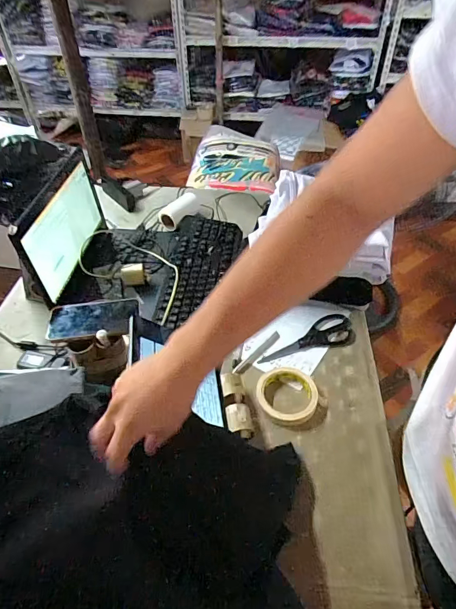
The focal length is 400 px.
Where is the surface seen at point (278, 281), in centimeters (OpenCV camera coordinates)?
(4.4, -2.1, 35.3)

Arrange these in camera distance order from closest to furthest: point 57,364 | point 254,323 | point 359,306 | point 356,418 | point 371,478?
point 254,323 → point 371,478 → point 356,418 → point 57,364 → point 359,306

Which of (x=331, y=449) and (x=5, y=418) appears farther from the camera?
(x=331, y=449)

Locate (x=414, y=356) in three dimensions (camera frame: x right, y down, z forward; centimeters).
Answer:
(81.2, 22.6, 176.0)

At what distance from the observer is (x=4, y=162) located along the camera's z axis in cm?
97.2

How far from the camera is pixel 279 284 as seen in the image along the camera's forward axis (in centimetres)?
35.6

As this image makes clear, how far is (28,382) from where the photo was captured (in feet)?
1.874

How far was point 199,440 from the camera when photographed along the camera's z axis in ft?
1.958

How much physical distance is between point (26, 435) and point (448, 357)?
532mm

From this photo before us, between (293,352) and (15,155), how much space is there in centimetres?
84.0

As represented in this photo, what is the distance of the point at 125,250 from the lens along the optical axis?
92.4 cm

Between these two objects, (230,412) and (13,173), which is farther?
(13,173)

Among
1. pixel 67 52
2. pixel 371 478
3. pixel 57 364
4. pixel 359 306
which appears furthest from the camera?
pixel 67 52

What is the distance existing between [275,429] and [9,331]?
548 millimetres

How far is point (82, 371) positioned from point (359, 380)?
460 mm

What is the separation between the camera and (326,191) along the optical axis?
1.109 ft

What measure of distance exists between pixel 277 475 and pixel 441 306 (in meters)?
1.700

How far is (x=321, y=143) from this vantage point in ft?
8.704

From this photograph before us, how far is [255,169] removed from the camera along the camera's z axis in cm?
142.7

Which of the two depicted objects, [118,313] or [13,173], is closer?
[118,313]

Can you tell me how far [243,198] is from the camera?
1113 millimetres

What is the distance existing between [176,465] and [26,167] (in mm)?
852

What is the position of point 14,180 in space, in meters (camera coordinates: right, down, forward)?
(-0.545, -0.317, 0.997)
